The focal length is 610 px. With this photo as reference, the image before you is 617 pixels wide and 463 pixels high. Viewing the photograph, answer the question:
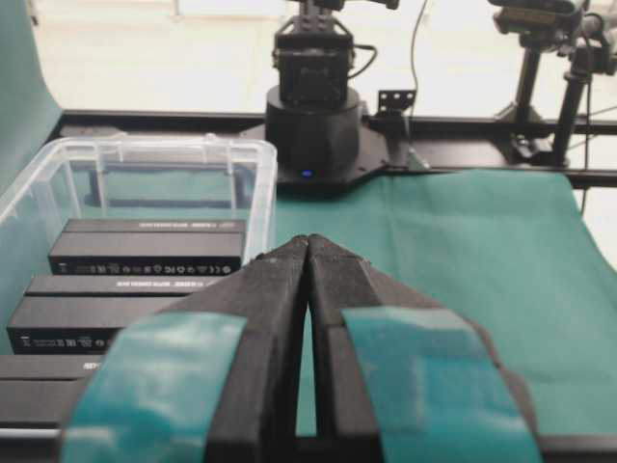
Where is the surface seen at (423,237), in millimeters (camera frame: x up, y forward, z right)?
(-12, 687, 141)

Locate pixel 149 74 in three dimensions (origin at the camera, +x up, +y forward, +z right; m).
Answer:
(0.730, 2.935, -0.709)

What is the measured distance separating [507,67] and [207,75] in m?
1.601

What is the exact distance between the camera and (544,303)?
109mm

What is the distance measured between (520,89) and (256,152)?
53.6cm

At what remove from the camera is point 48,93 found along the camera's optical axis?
2.936 ft

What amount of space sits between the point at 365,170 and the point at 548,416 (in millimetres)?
668

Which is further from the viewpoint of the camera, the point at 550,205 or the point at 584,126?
the point at 584,126

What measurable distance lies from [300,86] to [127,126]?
12.23 inches

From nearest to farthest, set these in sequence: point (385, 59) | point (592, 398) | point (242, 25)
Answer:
point (592, 398) → point (385, 59) → point (242, 25)

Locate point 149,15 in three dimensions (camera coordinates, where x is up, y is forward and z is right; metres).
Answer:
(1.297, 3.758, -0.909)

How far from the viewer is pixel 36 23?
359.8 cm

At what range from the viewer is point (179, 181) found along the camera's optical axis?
532 mm

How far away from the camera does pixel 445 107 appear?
278.2cm

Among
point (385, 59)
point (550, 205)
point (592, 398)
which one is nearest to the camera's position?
point (592, 398)

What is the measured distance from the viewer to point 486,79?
10.214 ft

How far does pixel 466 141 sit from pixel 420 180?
0.564 ft

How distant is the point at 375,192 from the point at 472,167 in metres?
0.169

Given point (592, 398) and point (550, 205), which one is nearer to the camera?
point (592, 398)

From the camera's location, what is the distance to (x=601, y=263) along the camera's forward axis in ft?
2.146

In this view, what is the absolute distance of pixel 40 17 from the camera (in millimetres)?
3637

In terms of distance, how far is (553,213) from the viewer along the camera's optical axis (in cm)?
73.5

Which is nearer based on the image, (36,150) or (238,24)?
(36,150)
